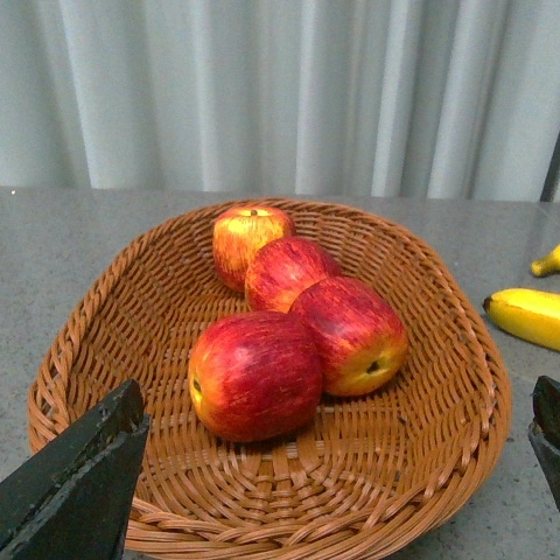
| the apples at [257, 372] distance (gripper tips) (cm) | 13 |
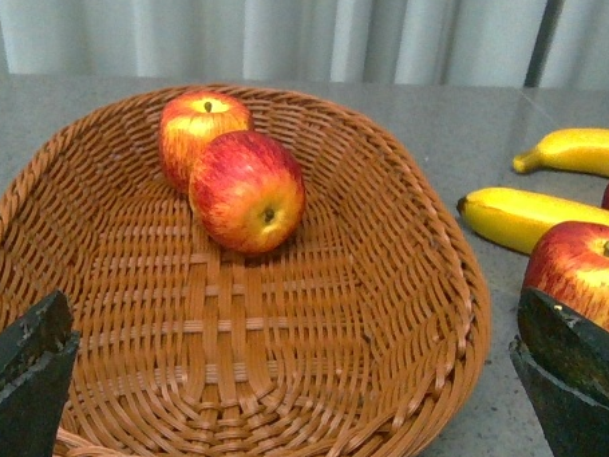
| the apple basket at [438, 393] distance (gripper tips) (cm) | 11 |
